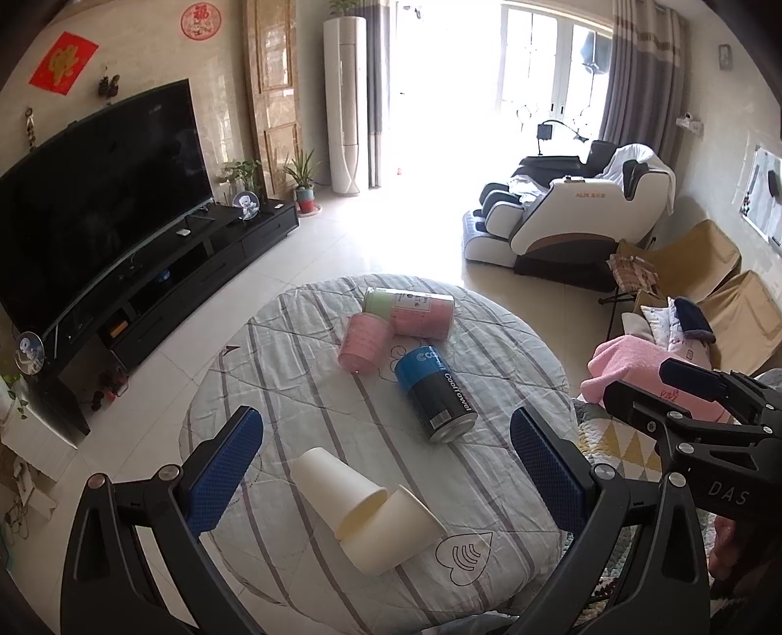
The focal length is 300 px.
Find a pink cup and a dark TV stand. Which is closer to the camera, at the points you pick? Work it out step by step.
Pink cup: pixel (367, 336), depth ~ 40.0 cm
Dark TV stand: pixel (175, 274), depth ~ 138.6 cm
Compare the depths: 40.0 < 138.6
Closer: pink cup
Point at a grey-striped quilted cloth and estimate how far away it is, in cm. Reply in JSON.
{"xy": [281, 369], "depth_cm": 41.9}
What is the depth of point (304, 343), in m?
0.456
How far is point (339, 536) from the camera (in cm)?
22.7
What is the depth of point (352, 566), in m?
0.236
